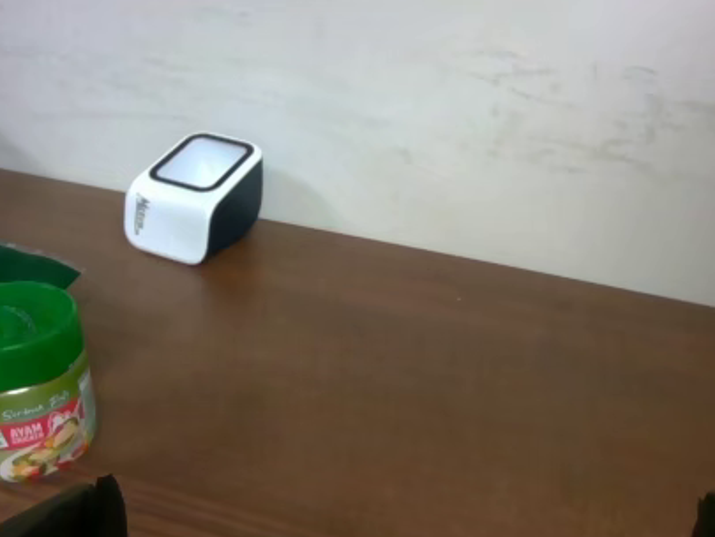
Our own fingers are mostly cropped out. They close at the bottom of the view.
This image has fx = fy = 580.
Operator: Operator check: the jar left or right of TCP?
Robot: left
Operator: What's the approach-axis offset to the jar from the fingertips (millimeters)? Leave out the unit.
Robot: 152
